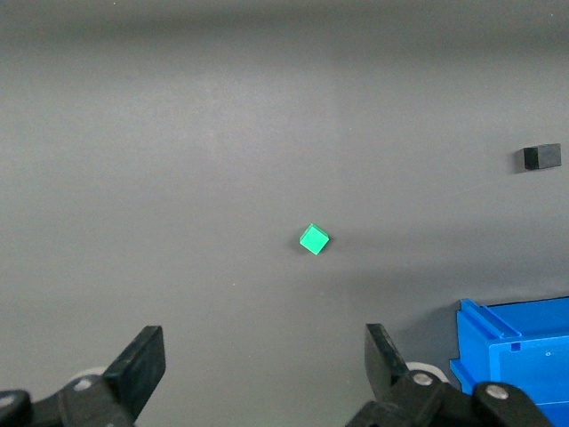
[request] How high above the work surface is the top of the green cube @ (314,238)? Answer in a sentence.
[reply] The top of the green cube @ (314,238) is 33 millimeters above the work surface.
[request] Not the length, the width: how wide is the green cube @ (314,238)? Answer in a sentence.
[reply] Side to side, the width of the green cube @ (314,238) is about 42 millimeters.
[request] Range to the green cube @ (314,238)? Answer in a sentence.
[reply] The z-distance from the camera to the green cube @ (314,238) is 579 millimeters.
